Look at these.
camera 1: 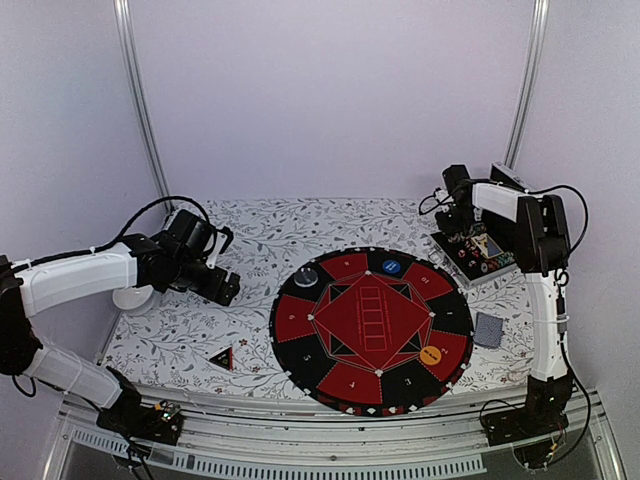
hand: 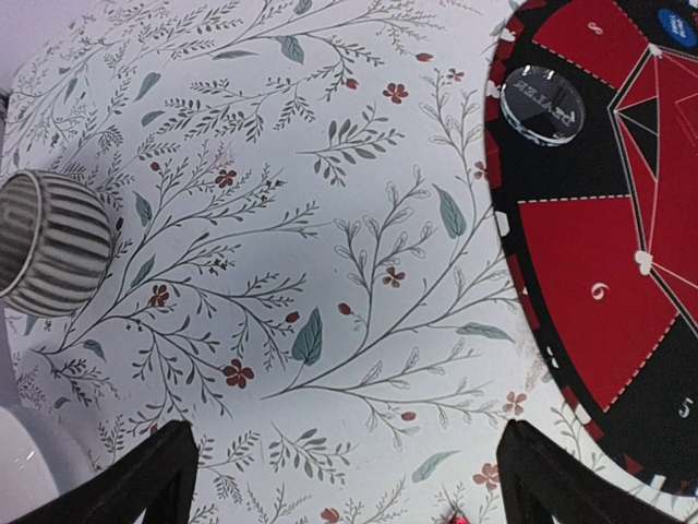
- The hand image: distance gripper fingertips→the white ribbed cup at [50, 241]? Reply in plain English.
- Something like 7.8 in.
